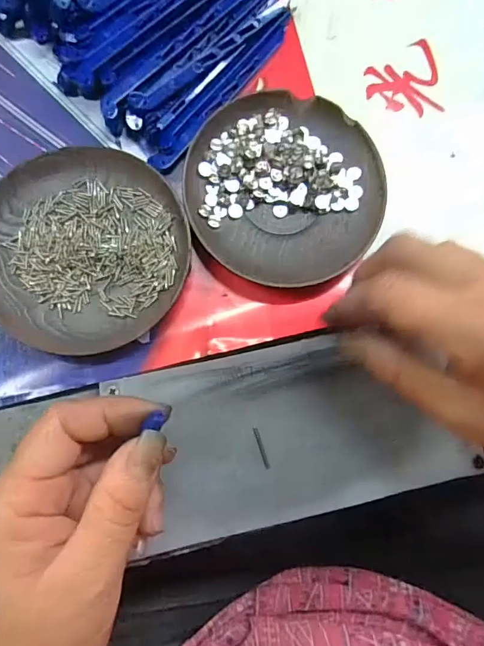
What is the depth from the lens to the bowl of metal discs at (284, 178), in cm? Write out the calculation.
Opposite edges: (182, 189), (386, 189)
Real span across the view: about 12.0 cm
Span in pixels = 386 - 182 = 204 px
Focal length: about 460 px
Distance = focal length * real span / span in pixels = 460 * 12.0 / 204 = 27.1 cm
